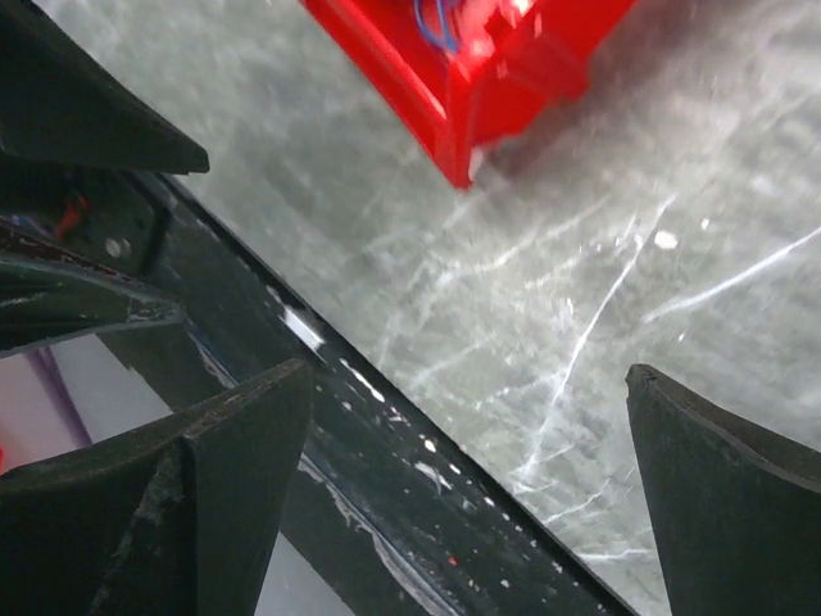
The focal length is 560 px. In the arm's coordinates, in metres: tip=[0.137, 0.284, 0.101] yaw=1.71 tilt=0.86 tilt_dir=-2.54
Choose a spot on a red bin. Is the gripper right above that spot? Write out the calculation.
Red bin: at (468, 63)
Where the gripper would land: (580, 324)
Gap right in the image ≈ -0.007 m
Gap up in the image ≈ 0.085 m
Image right, in the arm's axes = (cos(yaw), sin(yaw)) = (cos(1.71), sin(1.71)) = (-0.139, 0.990)
Image up, in the arm's axes = (-sin(yaw), cos(yaw)) = (-0.990, -0.139)
Move = gap right × image right + gap up × image up = -0.007 × (-0.139, 0.990) + 0.085 × (-0.990, -0.139) = (-0.083, -0.019) m
Target = tip + move = (0.137, 0.284) + (-0.083, -0.019) = (0.054, 0.265) m
Length of the move = √((-0.083)² + (-0.019)²) = 0.085 m
Lined up (within 0.02 m)? 0.085 ≥ 0.02, so no
